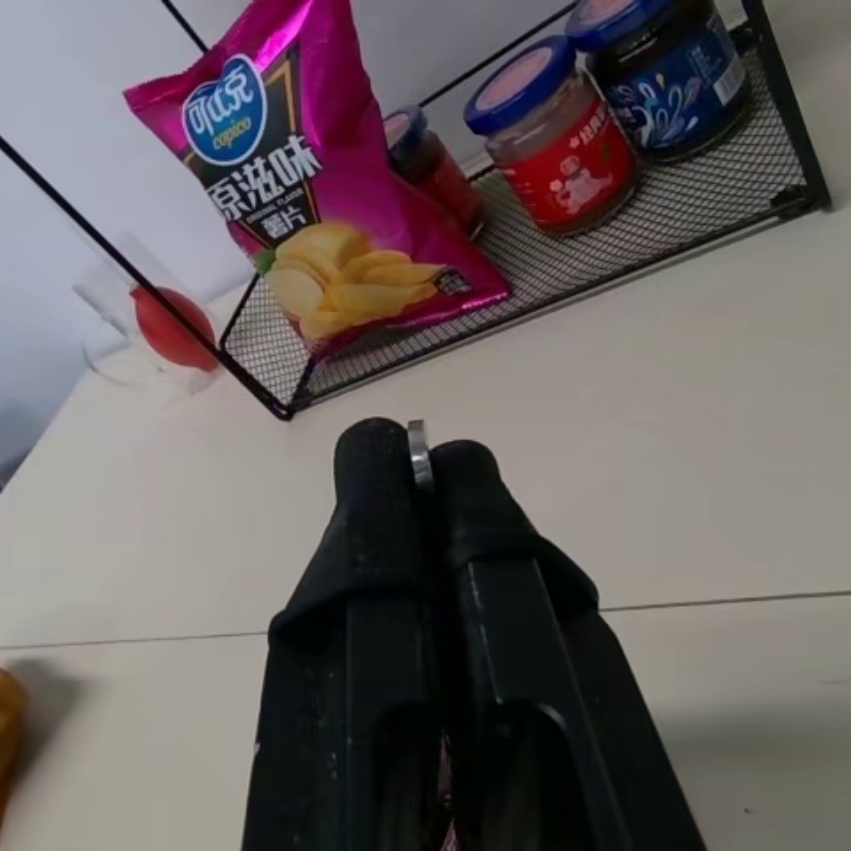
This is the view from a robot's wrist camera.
[request] Tell me how long the jam jar located at [555, 142] is, end to end.
[reply] 96 millimetres
[request] depth from camera for the jam jar located at [555, 142]
[reply] 343 millimetres
[request] Give me the depth of the pink chips bag.
[reply] 344 millimetres
